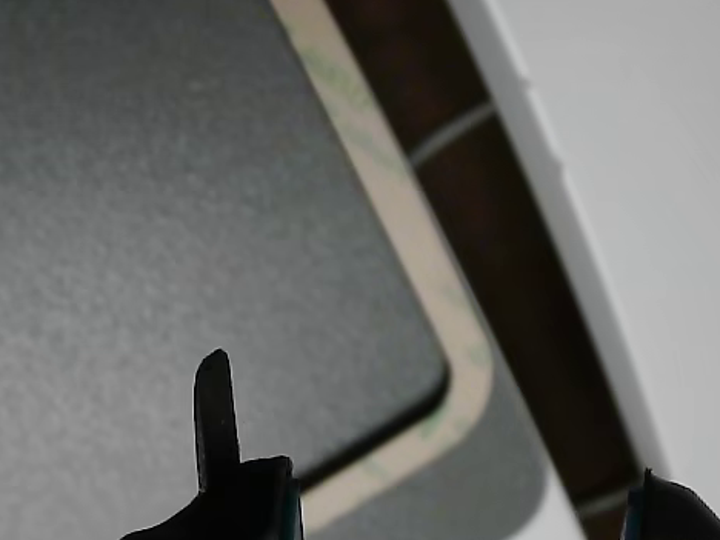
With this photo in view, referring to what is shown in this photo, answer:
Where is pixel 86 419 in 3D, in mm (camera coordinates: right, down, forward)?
(-68, 37, 254)

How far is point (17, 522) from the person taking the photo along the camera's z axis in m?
0.256

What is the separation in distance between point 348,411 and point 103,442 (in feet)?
0.212

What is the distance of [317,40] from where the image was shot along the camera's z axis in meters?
0.242

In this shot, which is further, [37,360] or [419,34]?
[419,34]

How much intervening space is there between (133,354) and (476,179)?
0.344 metres

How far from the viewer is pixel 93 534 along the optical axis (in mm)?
263

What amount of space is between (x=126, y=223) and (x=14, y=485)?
74 mm

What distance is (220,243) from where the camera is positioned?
9.92 inches

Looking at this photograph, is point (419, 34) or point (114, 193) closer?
point (114, 193)

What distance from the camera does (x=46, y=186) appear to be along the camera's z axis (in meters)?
0.234

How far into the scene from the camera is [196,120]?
0.241 m

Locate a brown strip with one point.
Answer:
(496, 202)

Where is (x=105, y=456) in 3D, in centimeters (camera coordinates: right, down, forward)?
(-6.4, 4.7, 25.8)

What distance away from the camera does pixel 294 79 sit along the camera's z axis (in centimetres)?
24.5

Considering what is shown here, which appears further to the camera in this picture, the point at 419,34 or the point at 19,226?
the point at 419,34

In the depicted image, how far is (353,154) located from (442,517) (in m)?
0.110

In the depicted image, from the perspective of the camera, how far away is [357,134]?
0.255m
